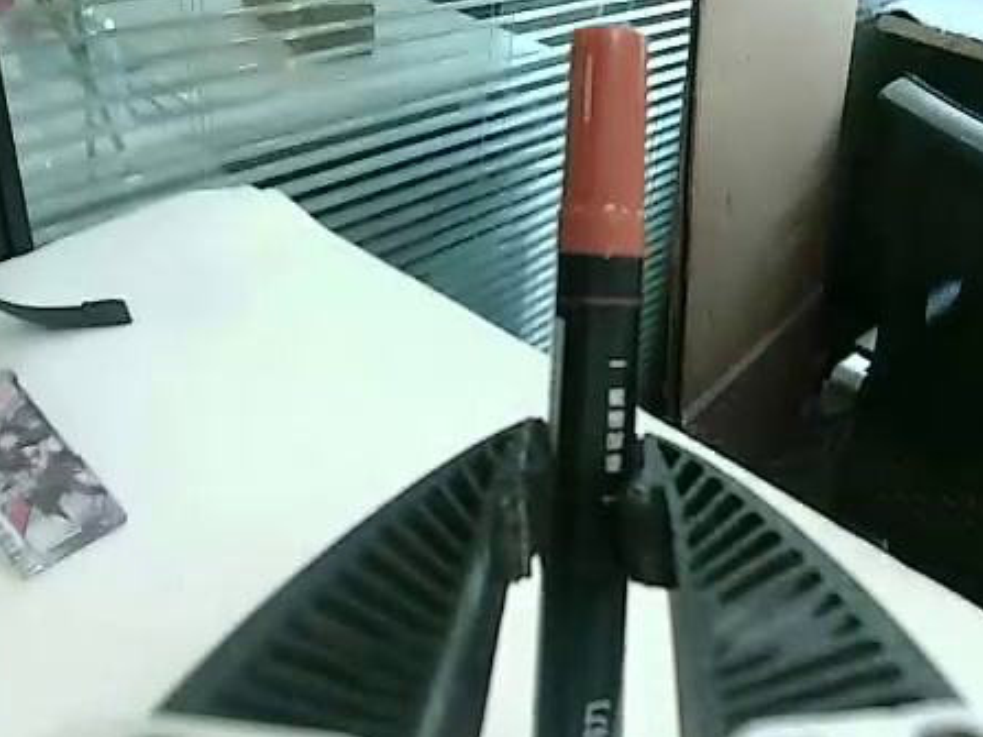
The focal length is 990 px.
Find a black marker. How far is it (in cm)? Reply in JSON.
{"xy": [592, 405], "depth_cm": 13.1}
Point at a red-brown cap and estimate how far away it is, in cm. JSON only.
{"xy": [605, 137], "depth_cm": 13.1}
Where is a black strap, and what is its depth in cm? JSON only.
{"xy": [49, 311], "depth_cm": 55.6}
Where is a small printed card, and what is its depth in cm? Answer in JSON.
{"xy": [16, 471], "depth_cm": 45.2}
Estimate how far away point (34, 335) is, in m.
0.551
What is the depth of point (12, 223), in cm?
62.9
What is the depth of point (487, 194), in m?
1.044
